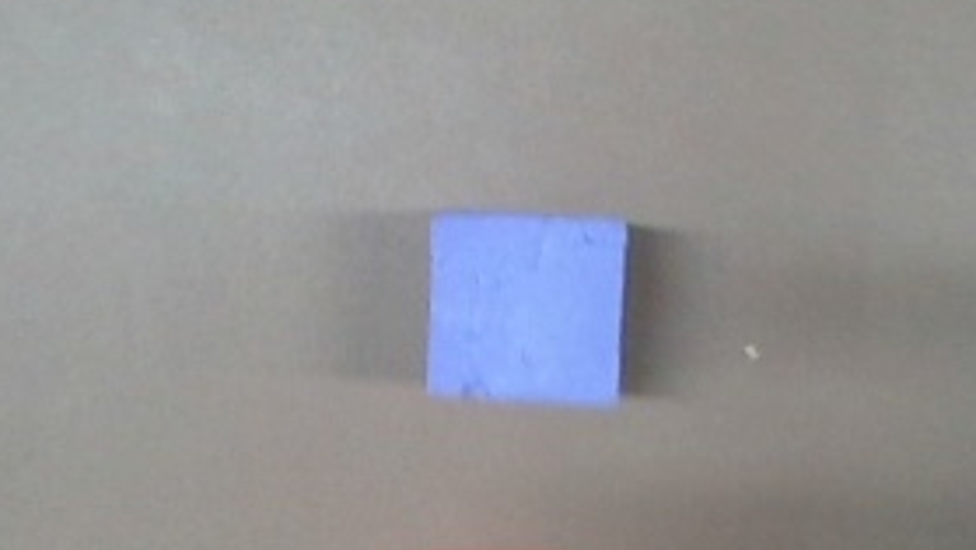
* **the purple-blue block width (real):** 6 centimetres.
* **depth reading for the purple-blue block:** 43 centimetres.
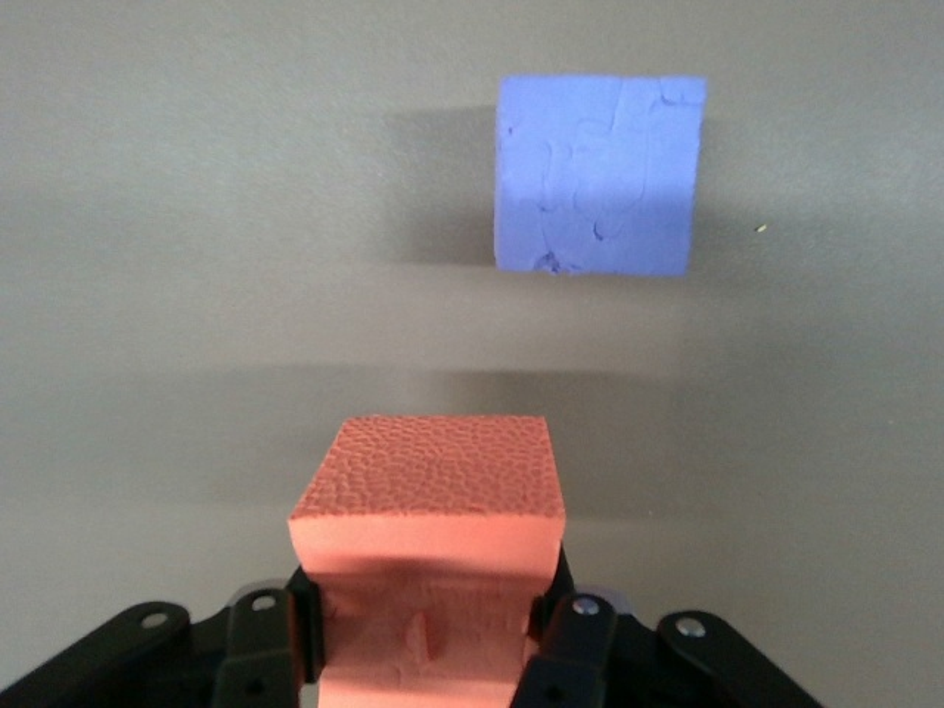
* **depth reading for the orange block at 428,522:** 12 centimetres.
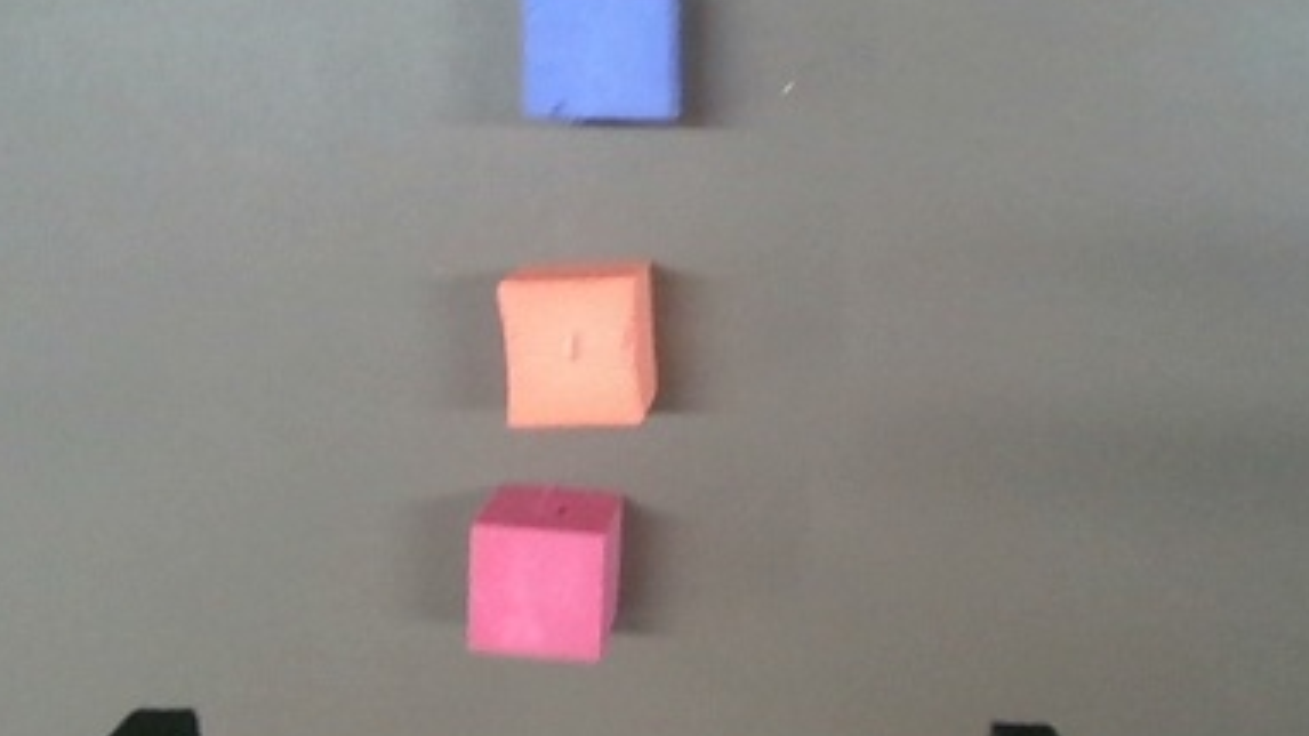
* **depth reading for the orange block at 573,316:** 57 centimetres.
